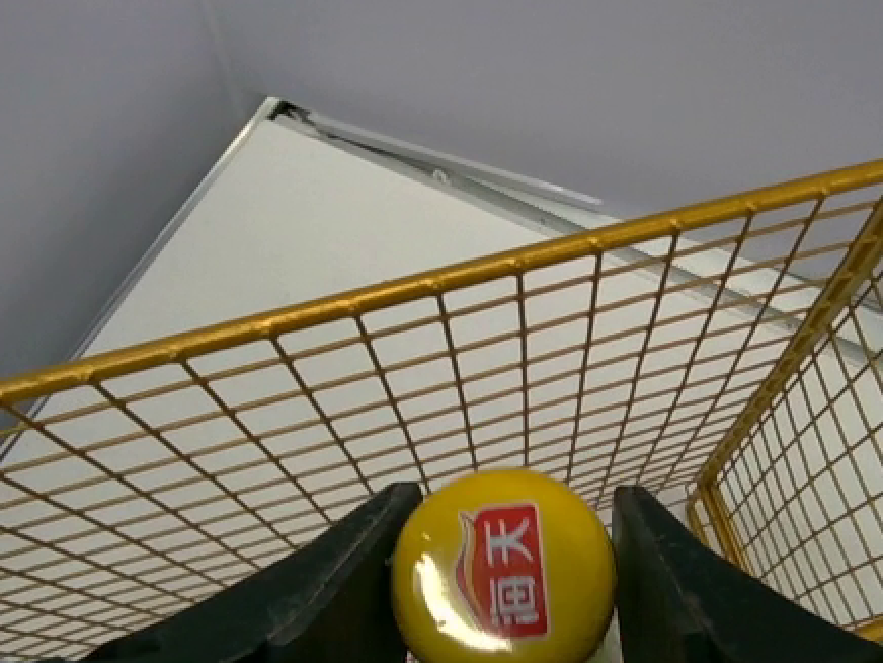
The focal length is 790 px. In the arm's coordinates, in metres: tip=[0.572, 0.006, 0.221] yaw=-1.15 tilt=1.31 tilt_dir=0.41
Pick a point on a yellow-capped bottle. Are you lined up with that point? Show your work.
Yellow-capped bottle: pixel (505, 576)
Spot straight below the gripper: (517, 500)
Error right in the image ≈ -0.002 m
Error up in the image ≈ -0.020 m
Image right, in the arm's axes = (cos(yaw), sin(yaw)) = (cos(-1.15), sin(-1.15)) = (0.408, -0.913)
Image up, in the arm's axes = (-sin(yaw), cos(yaw)) = (0.913, 0.408)
Move = error right × image right + error up × image up = -0.002 × (0.408, -0.913) + (-0.020) × (0.913, 0.408) = (-0.019, -0.006) m
New position = tip + move = (0.572, 0.006) + (-0.019, -0.006) = (0.553, 0.000) m
Length of the move = √((-0.019)² + (-0.006)²) = 0.01992 m
Lined up (within 0.02 m)? 0.01992 < 0.02, so yes
